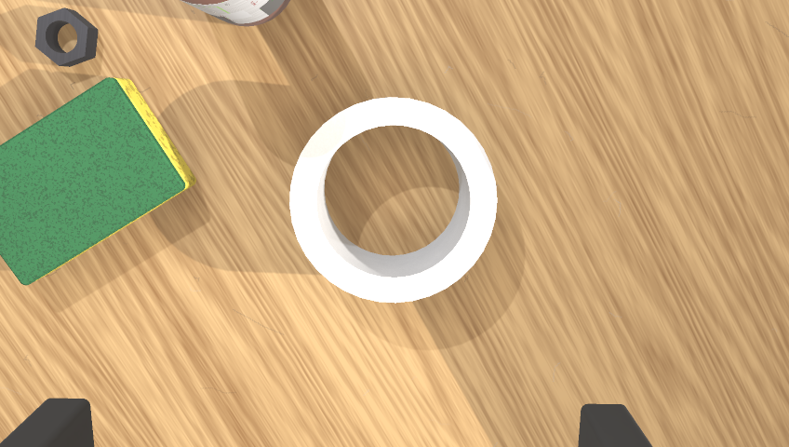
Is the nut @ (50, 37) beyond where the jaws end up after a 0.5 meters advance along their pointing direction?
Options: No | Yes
No
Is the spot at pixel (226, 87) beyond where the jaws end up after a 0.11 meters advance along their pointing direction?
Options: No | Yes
Yes
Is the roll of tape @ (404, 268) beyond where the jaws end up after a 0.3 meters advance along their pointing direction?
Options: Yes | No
No
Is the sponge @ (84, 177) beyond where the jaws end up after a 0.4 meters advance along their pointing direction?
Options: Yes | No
No
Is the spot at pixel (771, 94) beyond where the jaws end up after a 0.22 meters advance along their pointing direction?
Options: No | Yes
Yes
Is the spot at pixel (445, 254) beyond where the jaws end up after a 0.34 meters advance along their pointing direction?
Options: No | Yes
No
